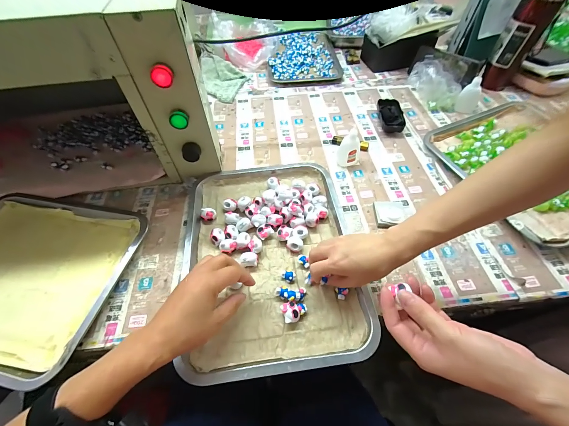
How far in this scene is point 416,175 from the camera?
20.54 inches

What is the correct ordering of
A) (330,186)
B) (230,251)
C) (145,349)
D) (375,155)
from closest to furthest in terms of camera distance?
(145,349)
(230,251)
(330,186)
(375,155)

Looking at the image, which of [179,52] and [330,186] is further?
[330,186]

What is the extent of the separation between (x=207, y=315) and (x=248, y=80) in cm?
66.3

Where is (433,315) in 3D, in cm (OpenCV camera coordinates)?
(13.5, 9.4, 23.9)

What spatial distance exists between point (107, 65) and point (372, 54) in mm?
661

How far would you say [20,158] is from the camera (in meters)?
0.616

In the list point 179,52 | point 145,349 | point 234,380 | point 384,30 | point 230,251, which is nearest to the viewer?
point 145,349

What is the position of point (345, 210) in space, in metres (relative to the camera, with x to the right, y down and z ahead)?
(0.111, -0.004, 0.481)

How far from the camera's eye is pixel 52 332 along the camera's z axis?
1.196 feet

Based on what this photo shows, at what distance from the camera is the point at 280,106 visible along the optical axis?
2.195ft

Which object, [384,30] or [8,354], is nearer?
[8,354]

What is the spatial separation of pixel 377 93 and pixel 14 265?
2.773 ft

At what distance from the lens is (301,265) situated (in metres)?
0.410

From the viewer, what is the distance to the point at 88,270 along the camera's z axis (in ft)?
1.364

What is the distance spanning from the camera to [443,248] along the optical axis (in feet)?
1.409

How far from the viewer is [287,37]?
0.842 meters

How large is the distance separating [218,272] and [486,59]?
753 mm

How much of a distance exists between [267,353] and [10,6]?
123.0 centimetres

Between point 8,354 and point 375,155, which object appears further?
point 375,155

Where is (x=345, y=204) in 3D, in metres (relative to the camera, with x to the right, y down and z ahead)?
(0.112, -0.015, 0.487)

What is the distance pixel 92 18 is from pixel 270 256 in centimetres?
37.0

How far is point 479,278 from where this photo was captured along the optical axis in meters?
0.395
